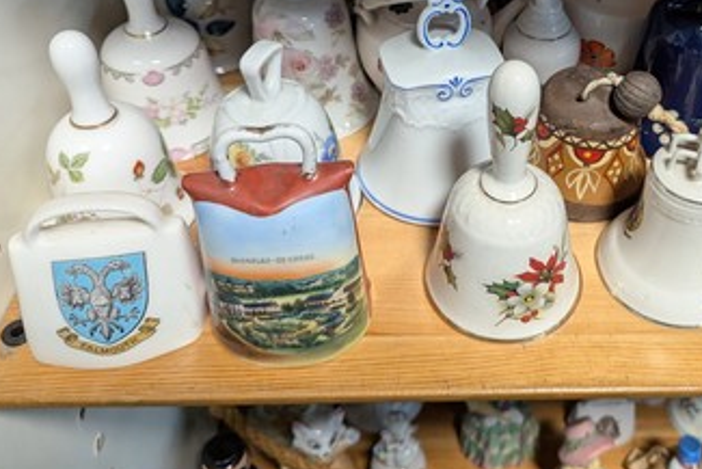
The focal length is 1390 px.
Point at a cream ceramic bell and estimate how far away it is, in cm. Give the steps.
Position in the image: (506, 230)
Opposite edges: (500, 340), (515, 61)
Apparent size = √((515 − 500)² + (340 − 61)²) = 279 px
True size ≈ 13.1 cm
Depth = focal length × true size ÷ apparent size = 1390 × 13.1 ÷ 279 = 65.3 cm
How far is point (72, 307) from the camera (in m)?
0.634
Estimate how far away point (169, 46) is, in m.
0.707
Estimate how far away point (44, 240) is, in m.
0.621
